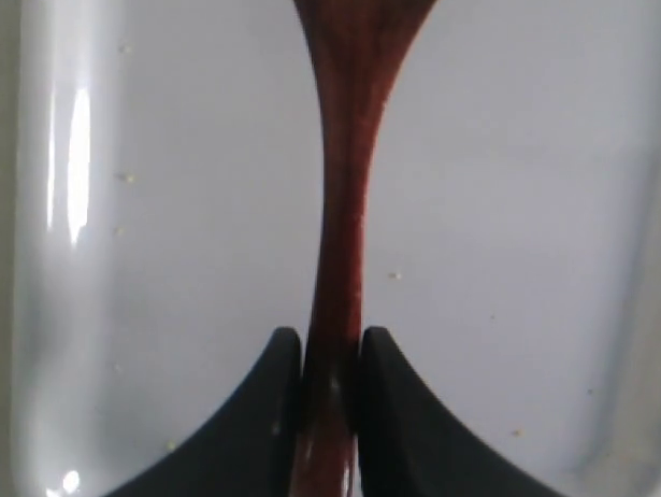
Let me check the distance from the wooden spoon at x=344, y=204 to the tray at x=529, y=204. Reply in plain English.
Looks like 8.3 centimetres.
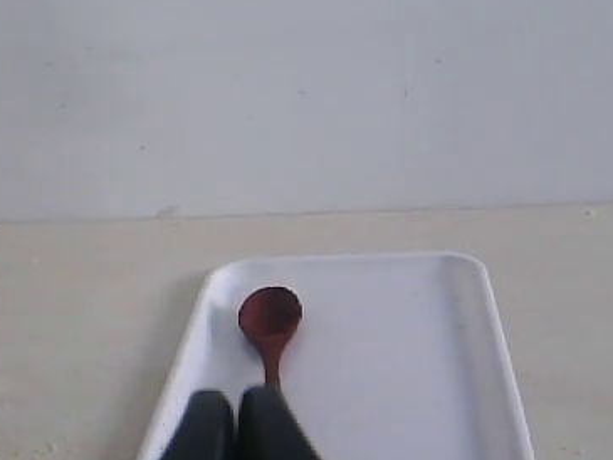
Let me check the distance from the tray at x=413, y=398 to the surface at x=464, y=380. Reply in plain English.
Looks like 3.4 centimetres.
